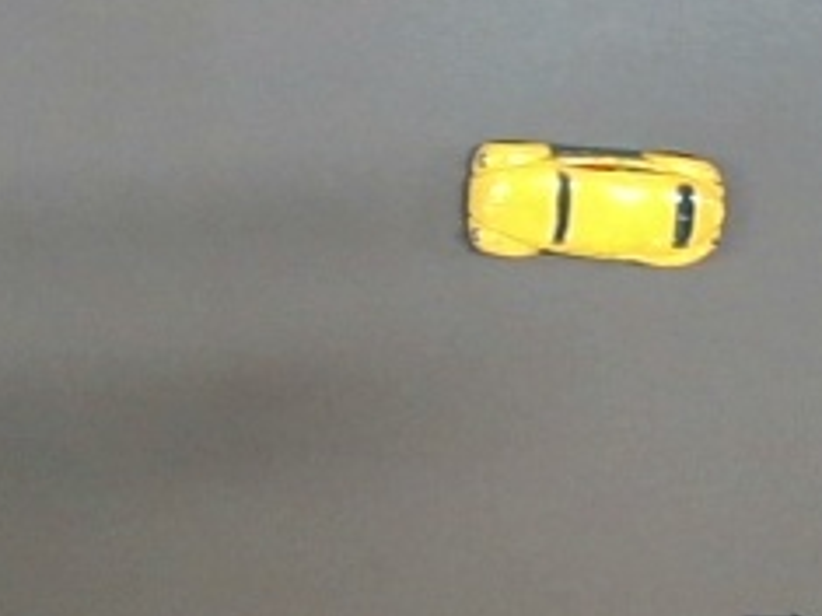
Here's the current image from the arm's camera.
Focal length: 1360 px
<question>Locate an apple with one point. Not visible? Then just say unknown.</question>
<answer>unknown</answer>
